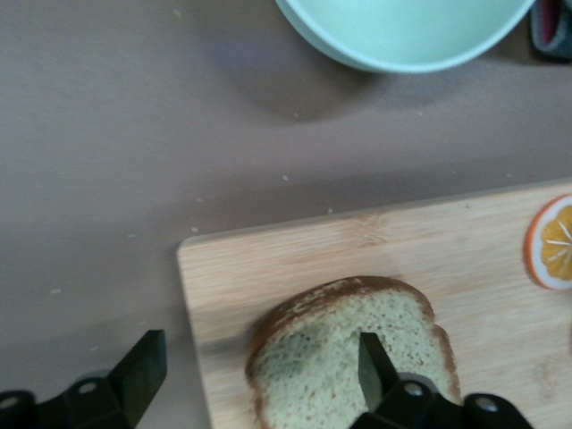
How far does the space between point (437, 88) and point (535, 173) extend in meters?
0.086

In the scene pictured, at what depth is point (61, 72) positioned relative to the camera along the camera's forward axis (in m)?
0.158

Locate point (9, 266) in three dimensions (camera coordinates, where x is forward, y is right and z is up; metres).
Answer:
(0.168, -0.137, -0.025)

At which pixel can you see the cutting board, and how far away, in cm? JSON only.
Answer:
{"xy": [268, 268], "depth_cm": 17.8}

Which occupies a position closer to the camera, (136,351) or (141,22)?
(136,351)

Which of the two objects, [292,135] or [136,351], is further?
[292,135]

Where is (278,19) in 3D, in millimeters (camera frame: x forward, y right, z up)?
(169, -5, 97)

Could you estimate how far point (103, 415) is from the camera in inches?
3.54

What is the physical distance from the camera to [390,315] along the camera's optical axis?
0.177 meters

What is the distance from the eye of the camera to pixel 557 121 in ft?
0.679

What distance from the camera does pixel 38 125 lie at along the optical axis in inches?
6.29

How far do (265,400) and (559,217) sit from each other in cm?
19.3

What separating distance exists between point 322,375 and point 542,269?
145mm

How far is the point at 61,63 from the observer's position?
0.157 m

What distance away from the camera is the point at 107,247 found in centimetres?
17.4

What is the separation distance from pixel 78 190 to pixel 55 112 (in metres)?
0.038

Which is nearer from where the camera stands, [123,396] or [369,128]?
[123,396]

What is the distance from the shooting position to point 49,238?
169 mm
